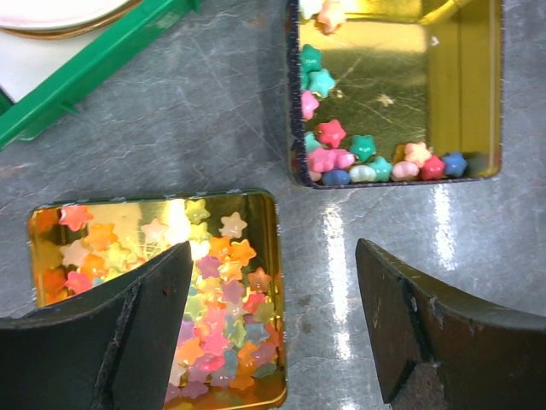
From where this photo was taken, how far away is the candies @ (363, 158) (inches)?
About 11.6 in.
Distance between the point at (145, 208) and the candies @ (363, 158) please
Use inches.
My estimate is 7.5 in.
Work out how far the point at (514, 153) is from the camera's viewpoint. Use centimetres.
The depth is 33.9 cm.
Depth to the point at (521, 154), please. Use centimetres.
Roughly 34.0 cm.
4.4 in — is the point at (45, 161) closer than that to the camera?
no
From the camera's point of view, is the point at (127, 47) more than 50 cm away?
no
